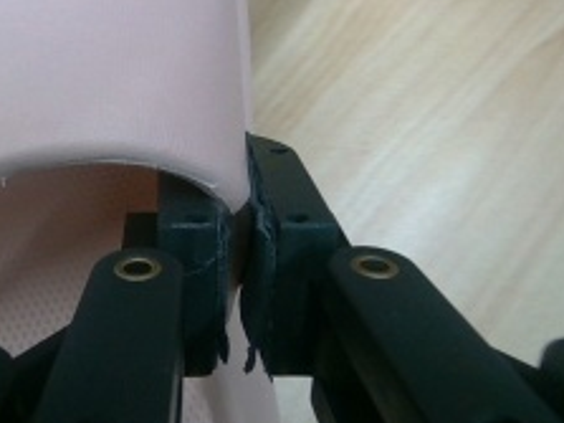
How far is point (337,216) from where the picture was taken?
Close to 19.1 centimetres.
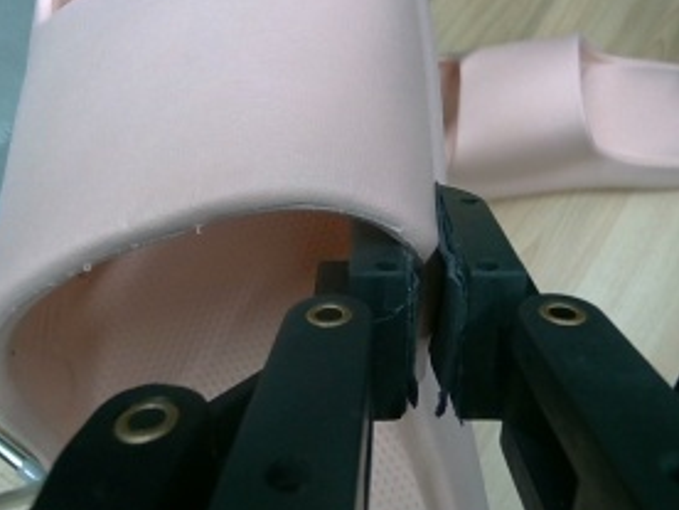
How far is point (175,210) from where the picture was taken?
Close to 9.1 centimetres.
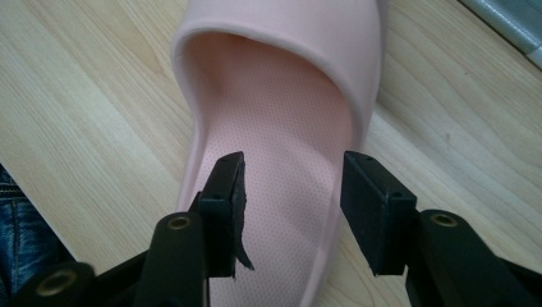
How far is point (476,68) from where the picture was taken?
Close to 16.9 centimetres.
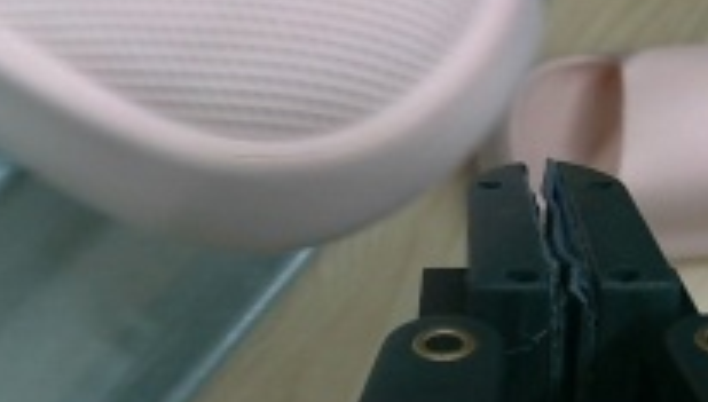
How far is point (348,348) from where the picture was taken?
Close to 32.3 centimetres.
